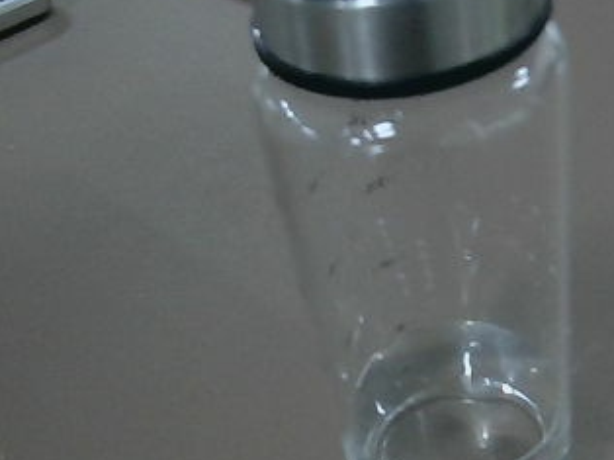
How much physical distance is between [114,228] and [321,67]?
269mm

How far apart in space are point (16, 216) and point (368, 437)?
26.5 cm

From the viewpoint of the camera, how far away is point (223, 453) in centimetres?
28.9

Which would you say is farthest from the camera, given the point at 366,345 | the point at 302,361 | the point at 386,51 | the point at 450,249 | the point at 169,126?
the point at 169,126

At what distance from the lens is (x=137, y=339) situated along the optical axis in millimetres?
340

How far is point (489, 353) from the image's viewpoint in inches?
7.29

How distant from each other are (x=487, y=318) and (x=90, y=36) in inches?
17.24

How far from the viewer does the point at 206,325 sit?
338mm

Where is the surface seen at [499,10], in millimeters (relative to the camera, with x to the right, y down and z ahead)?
(30, -34, 140)

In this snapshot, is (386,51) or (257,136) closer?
(386,51)

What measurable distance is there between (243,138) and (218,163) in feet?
0.07

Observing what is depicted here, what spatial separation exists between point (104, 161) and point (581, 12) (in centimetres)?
25.2

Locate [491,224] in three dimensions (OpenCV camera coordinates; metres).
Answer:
(0.034, -0.001, 0.162)

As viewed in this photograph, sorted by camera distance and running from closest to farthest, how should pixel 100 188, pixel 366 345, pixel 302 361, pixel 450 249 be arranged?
pixel 450 249, pixel 366 345, pixel 302 361, pixel 100 188

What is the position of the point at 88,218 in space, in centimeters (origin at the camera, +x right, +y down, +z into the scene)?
(-9.5, -0.5, 41.0)

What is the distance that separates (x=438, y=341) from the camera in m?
0.18

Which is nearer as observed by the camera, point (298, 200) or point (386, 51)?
point (386, 51)

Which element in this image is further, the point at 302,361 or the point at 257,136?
the point at 257,136

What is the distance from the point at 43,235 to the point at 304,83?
28.2 cm

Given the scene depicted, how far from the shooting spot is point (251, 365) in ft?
1.04

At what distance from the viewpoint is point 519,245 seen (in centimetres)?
17.1

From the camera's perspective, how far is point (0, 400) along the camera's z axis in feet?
1.08

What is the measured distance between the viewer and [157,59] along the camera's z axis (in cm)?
52.1
